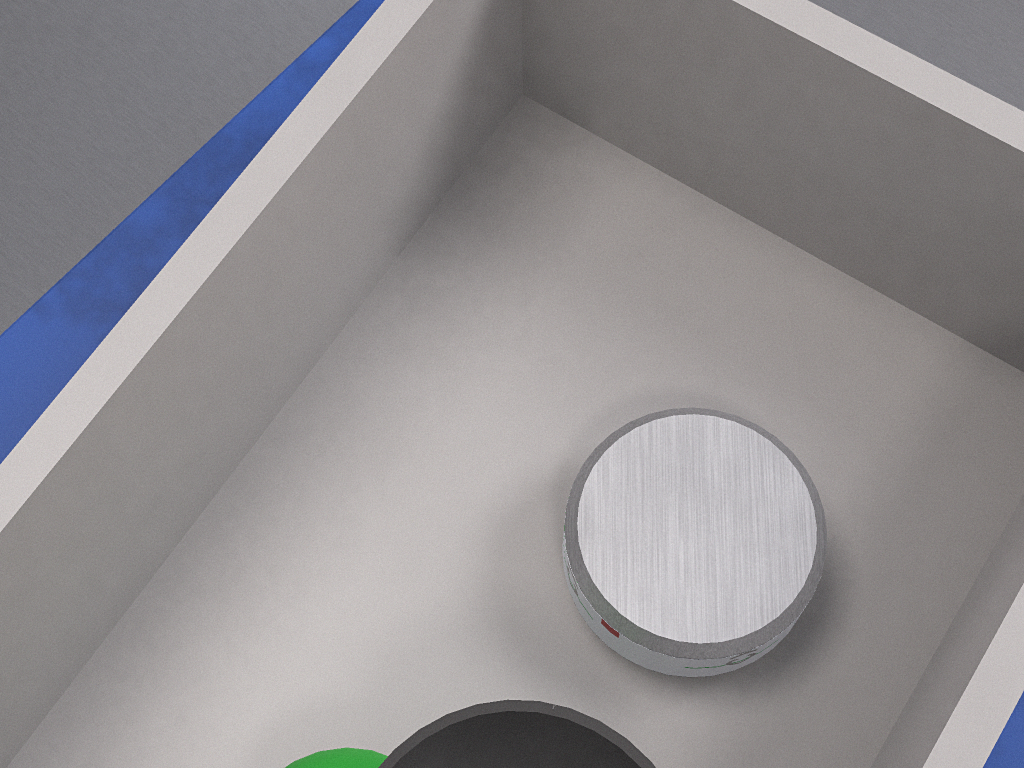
camera-to-can at (693, 541) distance ... 50.4 cm
Euclidean distance pixel (977, 472) to the can at (693, 541) ... 11.5 cm
pixel (756, 255)–pixel (751, 694) distance ... 16.3 cm
depth of pixel (977, 472) ... 54.9 cm
dist pixel (987, 83) to pixel (244, 3) ... 78.2 cm
3D distance between pixel (480, 373) and pixel (652, 170) ... 10.6 cm
lens-to-pixel (480, 373) distance ... 56.5 cm
